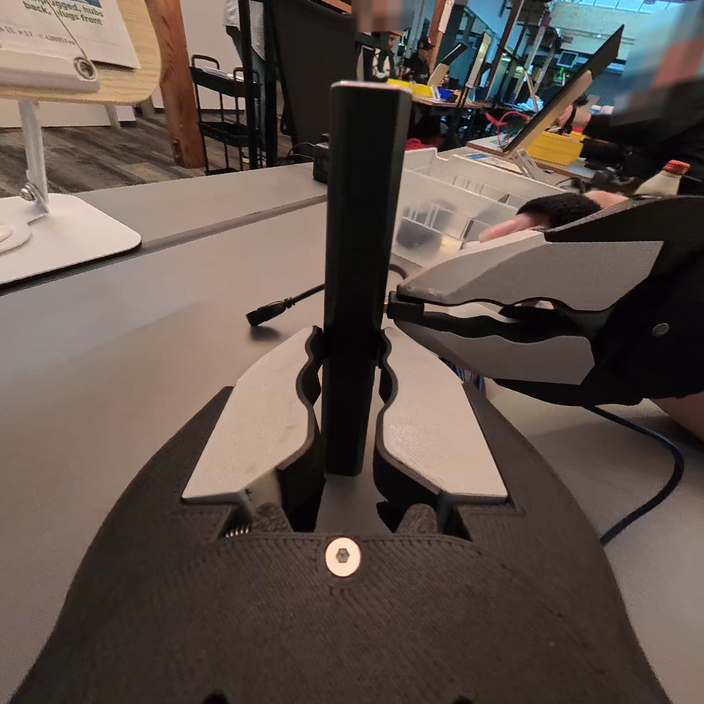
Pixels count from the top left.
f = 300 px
From where the picture was taken, the long black rectangular USB hub near (362, 266) is about 10.6 cm away.
The picture puts the surface at (0, 161) at a depth of 202.4 cm.
Looking at the surface at (210, 63) and the surface at (76, 425), the one further back is the surface at (210, 63).
The camera is separated from the surface at (261, 52) by 232.0 cm.
The camera is separated from the surface at (164, 96) by 223.7 cm.
Measured from the camera, the surface at (88, 236) is 29.9 cm away.
Measured in 3D, the distance from the long black rectangular USB hub near (362, 266) to the surface at (164, 96) is 319.5 cm.
Between the surface at (0, 161) and the surface at (261, 52), the distance is 201.5 cm.
